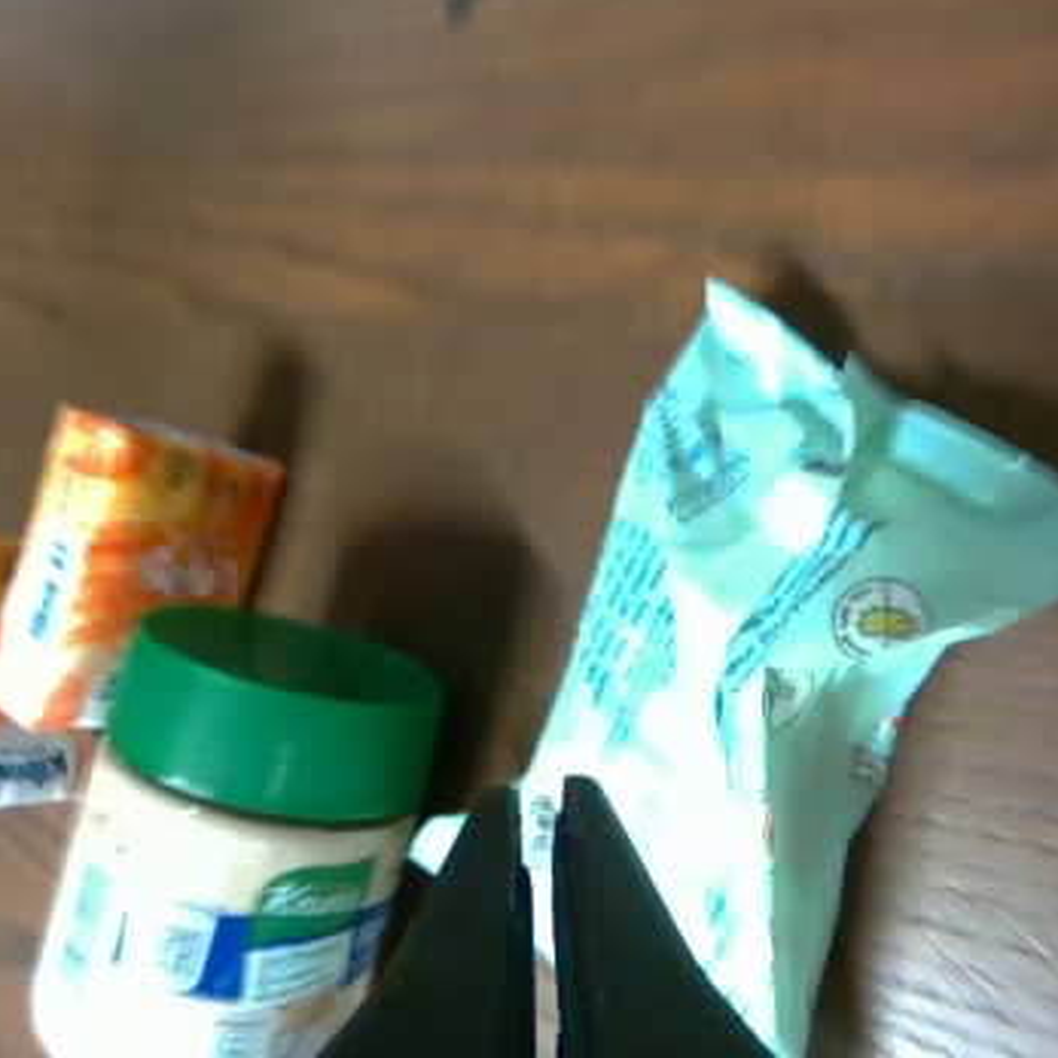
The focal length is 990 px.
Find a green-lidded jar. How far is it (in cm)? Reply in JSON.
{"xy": [263, 763], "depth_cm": 17.5}
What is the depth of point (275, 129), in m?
0.288
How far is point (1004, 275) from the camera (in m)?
0.170
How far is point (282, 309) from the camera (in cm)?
27.5
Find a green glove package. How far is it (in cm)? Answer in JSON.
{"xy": [839, 535], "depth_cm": 14.9}
